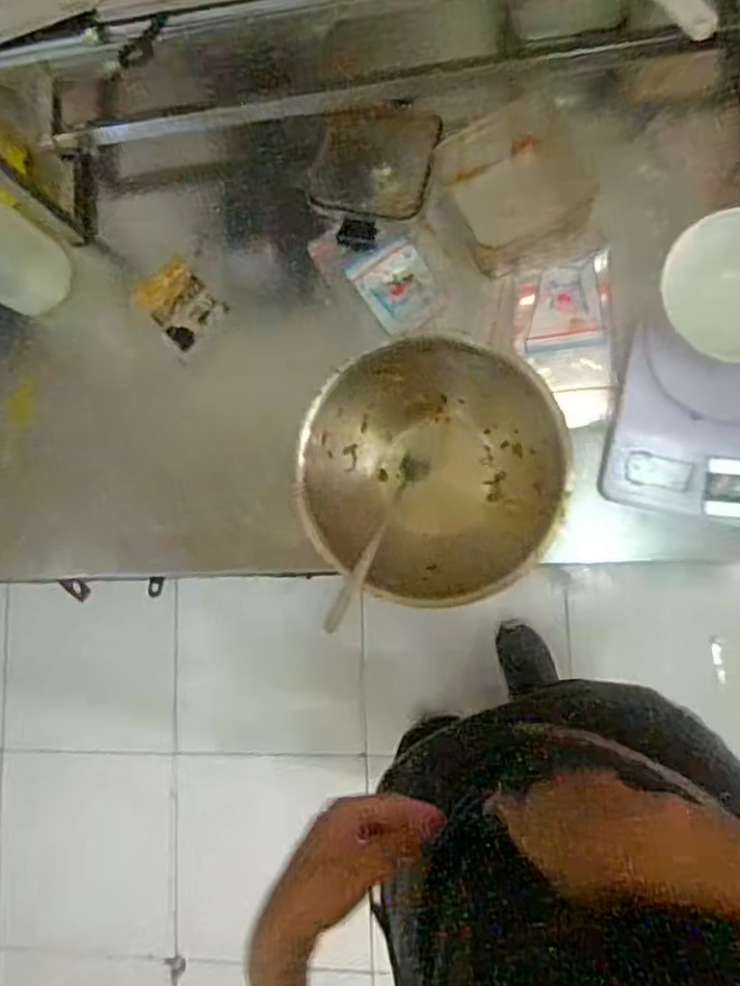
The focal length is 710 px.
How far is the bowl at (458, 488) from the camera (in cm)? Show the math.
Edges: (294, 471), (569, 471)
Physical size: about 21.1 cm
Size in the image = 569 - 294 = 275 px
Distance = focal length * physical size / size in the image = 710 * 21.1 / 275 = 54.5 cm
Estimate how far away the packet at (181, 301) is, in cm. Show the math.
Edges: (140, 280), (196, 342)
Physical size: about 7.7 cm
Size in the image = sqrt((196 - 140)^2 + (342 - 280)^2) = 84 px
Distance = focal length * physical size / size in the image = 710 * 7.7 / 84 = 65.1 cm
